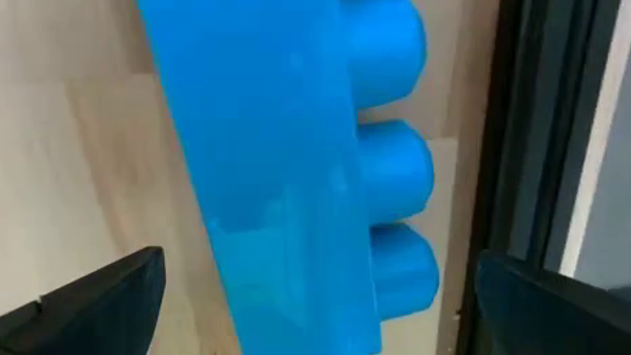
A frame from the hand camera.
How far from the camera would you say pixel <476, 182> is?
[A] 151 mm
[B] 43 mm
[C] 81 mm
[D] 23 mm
A
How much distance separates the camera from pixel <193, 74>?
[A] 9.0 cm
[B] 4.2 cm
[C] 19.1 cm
A
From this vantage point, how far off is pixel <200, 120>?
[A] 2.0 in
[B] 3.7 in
B
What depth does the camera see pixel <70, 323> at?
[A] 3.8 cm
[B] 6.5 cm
B
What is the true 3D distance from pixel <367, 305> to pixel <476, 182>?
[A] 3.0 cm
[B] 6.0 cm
B
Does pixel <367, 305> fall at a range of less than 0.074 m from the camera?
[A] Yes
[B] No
B
